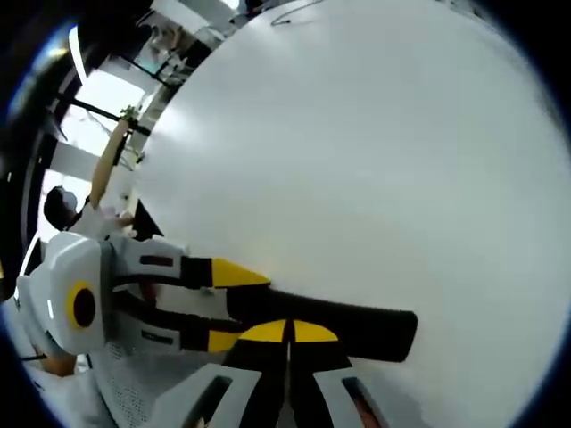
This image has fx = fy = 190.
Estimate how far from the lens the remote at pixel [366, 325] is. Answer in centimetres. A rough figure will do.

10 centimetres.

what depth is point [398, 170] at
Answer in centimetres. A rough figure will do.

12 centimetres.

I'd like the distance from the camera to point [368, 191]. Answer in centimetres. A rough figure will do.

13 centimetres.

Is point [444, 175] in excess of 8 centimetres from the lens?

Yes.

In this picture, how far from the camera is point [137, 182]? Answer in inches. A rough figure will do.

18 inches.

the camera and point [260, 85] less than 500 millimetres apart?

Yes.

